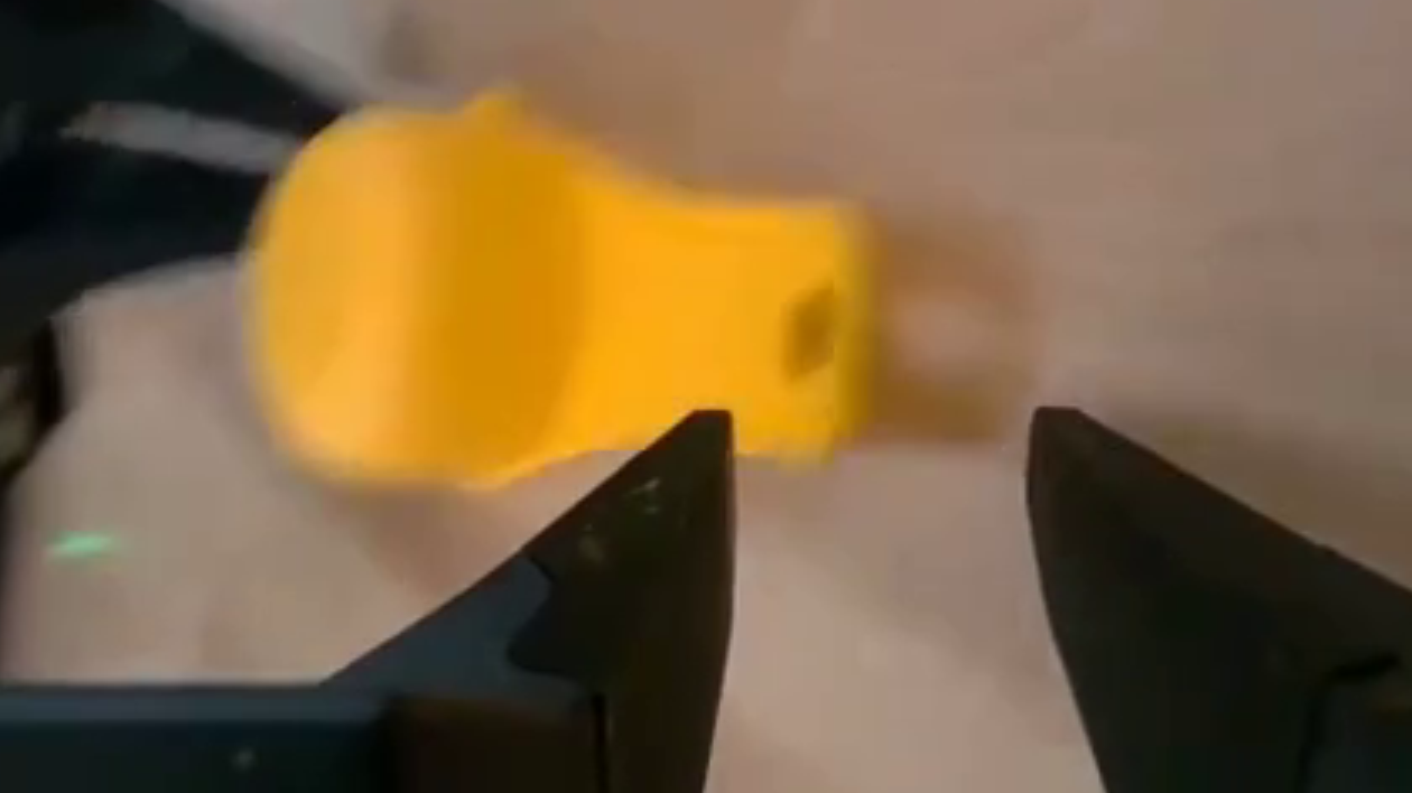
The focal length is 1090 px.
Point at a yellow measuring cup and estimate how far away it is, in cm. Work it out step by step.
Pixel: (516, 304)
Edge pixels: (544, 125), (571, 453)
Apparent size = sqrt((571 - 544)^2 + (453 - 125)^2) = 329 px
Actual size: about 5.1 cm
Depth = focal length * actual size / apparent size = 1090 * 5.1 / 329 = 16.9 cm
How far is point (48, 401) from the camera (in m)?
0.26
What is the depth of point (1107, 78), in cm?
11.2
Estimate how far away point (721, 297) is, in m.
0.14
